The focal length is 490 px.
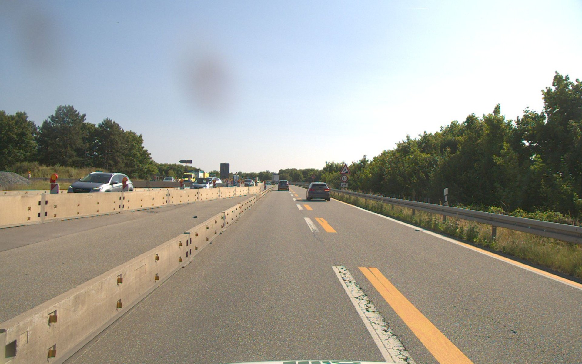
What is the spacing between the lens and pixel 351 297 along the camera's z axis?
6433 mm

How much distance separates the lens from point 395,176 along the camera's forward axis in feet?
131

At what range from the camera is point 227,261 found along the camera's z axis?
905 centimetres

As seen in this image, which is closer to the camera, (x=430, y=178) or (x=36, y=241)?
(x=36, y=241)

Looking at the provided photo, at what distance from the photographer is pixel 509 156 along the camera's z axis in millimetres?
20529

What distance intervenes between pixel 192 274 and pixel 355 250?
427cm

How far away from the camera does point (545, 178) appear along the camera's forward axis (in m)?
19.3

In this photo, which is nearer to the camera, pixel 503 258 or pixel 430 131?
pixel 503 258

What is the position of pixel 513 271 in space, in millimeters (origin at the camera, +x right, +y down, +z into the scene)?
(3849, 1543, 8633)

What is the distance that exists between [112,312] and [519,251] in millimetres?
8892

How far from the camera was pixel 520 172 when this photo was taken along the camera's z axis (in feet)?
66.9

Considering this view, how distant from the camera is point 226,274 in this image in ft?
25.5

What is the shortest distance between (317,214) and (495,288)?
588 inches

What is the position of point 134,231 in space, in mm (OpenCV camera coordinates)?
(-4571, 1409, 13836)

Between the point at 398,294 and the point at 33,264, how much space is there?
6.23 metres

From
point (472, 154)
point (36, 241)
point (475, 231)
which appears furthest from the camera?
point (472, 154)

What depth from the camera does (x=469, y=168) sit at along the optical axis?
27165 millimetres

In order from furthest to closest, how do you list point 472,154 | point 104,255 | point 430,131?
point 430,131, point 472,154, point 104,255

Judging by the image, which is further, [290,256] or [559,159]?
[559,159]

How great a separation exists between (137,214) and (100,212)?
1850 mm

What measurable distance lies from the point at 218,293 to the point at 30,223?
1079 cm

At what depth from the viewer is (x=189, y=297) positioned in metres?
6.26

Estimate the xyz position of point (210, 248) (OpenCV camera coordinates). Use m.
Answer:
(-1.87, 1.45, 10.80)
